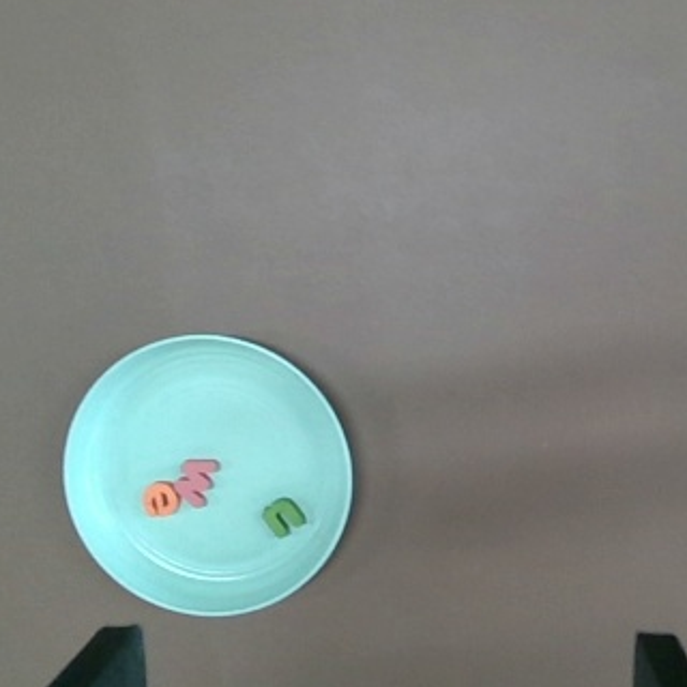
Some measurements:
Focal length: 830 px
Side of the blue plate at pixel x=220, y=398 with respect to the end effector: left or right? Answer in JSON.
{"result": "left"}

